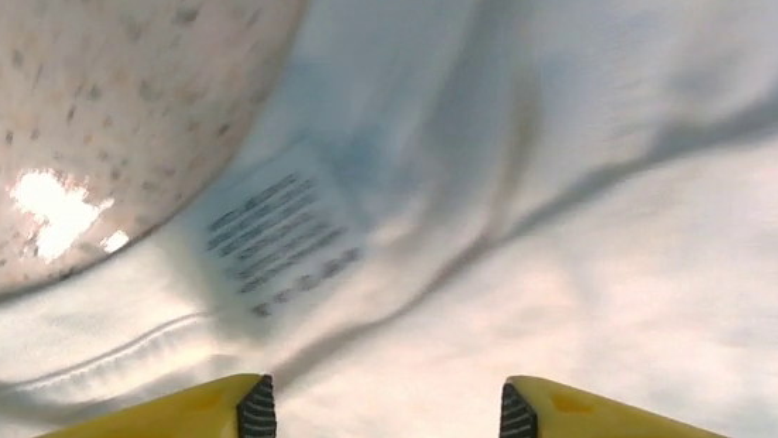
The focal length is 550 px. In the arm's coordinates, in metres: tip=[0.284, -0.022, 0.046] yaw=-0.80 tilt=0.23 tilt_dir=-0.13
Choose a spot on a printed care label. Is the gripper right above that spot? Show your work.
Printed care label: at (278, 233)
Spot straight below the gripper: (359, 307)
Gap right in the picture ~ -0.017 m
Gap up in the picture ~ 0.019 m
Picture right, in the arm's axes = (cos(yaw), sin(yaw)) = (cos(-0.80), sin(-0.80)) = (0.697, -0.717)
Picture up, in the arm's axes = (-sin(yaw), cos(yaw)) = (0.717, 0.697)
Move = gap right * picture right + gap up * picture up = -0.017 * (0.697, -0.717) + 0.019 * (0.717, 0.697) = (0.002, 0.025) m
Target = tip + move = (0.284, -0.022) + (0.002, 0.025) = (0.286, 0.003) m
Length of the move = sqrt(0.002**2 + 0.025**2) = 0.025 m
Lined up (within 0.02 m)? 0.025 >= 0.02, so no
